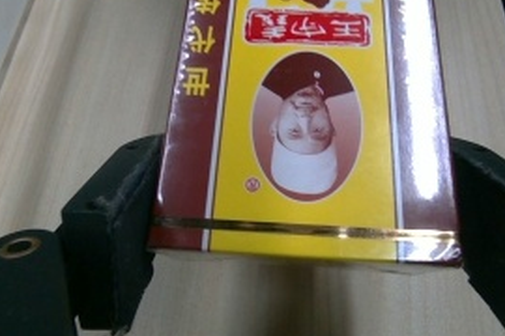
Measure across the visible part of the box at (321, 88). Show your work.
Actual span ≈ 5.4 cm
Endpoints: (174, 88), (440, 88)
Span in pixels = 440 − 174 = 266 px
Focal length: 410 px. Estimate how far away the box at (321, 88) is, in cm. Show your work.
Distance from the camera = focal length × actual span / span in pixels = 410 × 5.4 / 266 = 8.3 cm
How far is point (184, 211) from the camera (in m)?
0.077
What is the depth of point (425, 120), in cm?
8.0
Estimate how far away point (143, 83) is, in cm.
17.6
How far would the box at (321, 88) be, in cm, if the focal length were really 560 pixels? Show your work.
Distance from the camera = focal length × actual span / span in pixels = 560 × 5.4 / 266 = 11.4 cm
